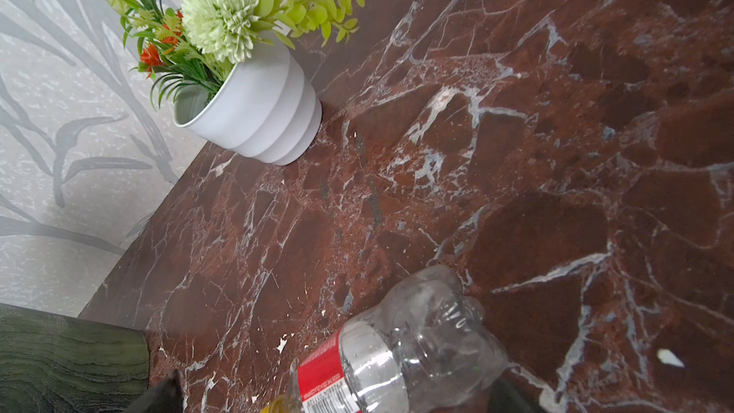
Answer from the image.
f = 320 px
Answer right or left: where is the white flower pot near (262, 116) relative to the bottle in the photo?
left

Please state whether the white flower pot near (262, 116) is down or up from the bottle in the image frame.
up

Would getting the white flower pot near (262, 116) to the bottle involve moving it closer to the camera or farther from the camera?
closer

